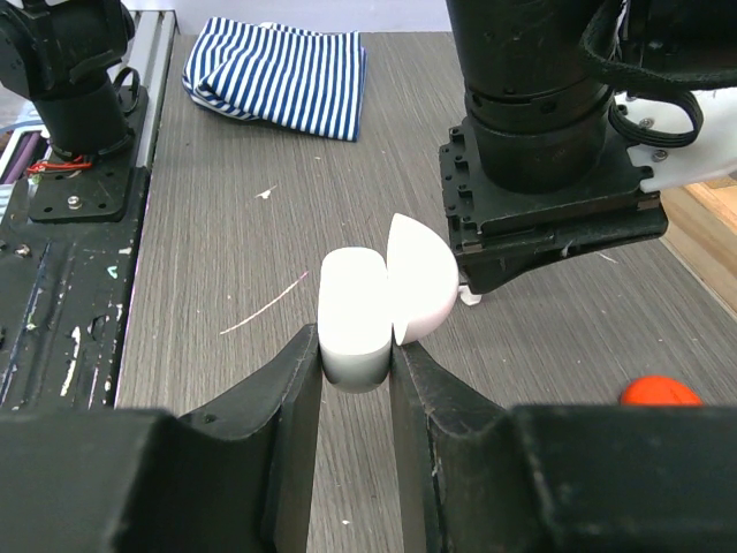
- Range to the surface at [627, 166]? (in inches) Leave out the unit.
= 8
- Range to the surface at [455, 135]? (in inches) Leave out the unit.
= 10
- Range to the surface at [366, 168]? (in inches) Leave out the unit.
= 17
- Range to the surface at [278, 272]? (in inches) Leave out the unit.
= 14
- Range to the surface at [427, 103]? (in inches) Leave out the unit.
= 20
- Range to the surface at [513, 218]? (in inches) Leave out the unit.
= 8
